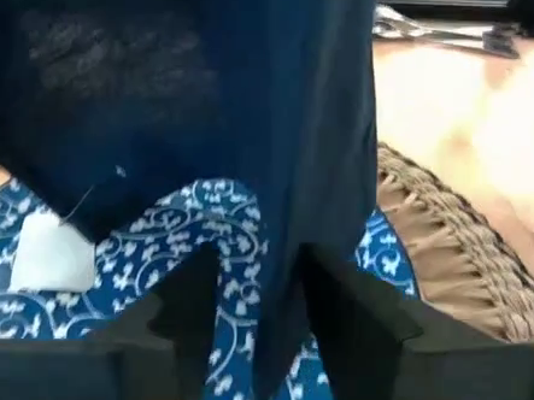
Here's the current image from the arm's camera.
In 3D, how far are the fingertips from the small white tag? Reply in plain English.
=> The gap is 12.5 cm.
